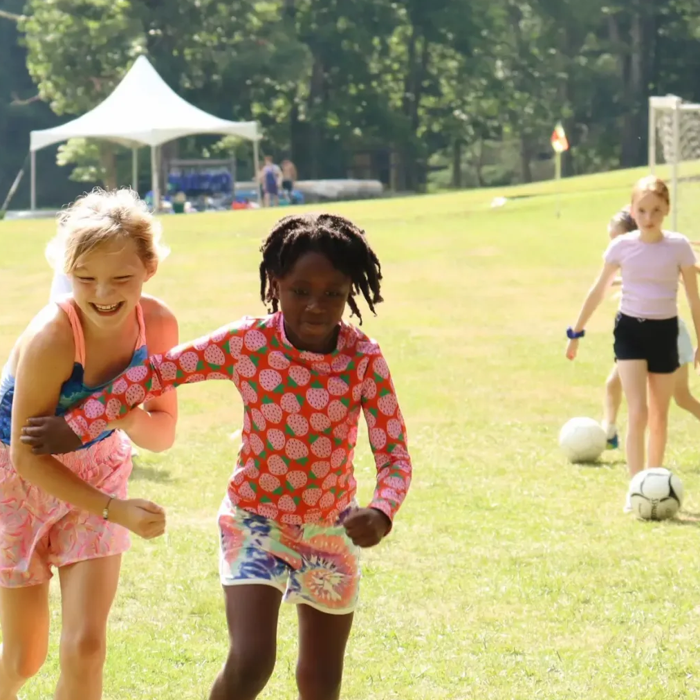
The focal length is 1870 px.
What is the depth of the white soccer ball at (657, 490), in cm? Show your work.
Edges: (626, 494), (682, 494)
Real span ≈ 30.2 cm
Span in pixels = 682 - 626 = 56 px
Depth = focal length · real span / span in pixels = 1870 · 30.2 / 56 = 1008.5 cm
